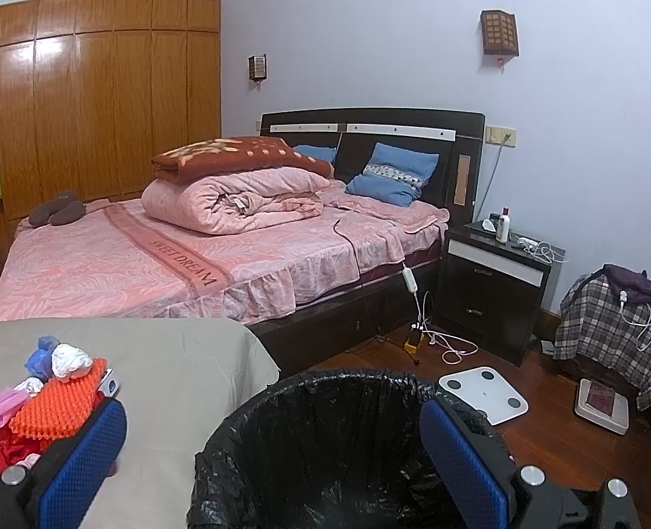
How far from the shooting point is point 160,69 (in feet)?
9.357

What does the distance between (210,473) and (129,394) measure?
203mm

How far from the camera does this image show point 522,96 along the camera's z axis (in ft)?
4.638

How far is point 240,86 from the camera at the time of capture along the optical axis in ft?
10.120

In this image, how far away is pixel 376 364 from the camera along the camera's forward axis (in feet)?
4.416

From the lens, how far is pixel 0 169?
2069 millimetres

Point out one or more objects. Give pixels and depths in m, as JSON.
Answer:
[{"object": "white scale", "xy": [484, 393], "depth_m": 1.165}, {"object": "black bag", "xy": [347, 503], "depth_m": 0.418}]

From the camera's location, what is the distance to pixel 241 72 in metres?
3.042

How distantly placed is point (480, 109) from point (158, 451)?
191.3cm

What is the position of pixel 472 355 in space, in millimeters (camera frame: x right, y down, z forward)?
(646, 373, 1418)

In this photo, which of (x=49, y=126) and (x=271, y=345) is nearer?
(x=271, y=345)

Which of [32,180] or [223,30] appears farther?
[223,30]

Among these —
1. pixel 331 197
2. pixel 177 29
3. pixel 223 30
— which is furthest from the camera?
pixel 223 30

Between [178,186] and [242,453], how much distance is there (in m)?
1.173

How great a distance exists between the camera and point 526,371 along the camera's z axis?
130.6cm

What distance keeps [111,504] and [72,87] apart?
3.450m

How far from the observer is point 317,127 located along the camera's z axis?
7.977 ft

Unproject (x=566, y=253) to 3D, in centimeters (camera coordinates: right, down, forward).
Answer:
(116.2, -8.5, 142.4)
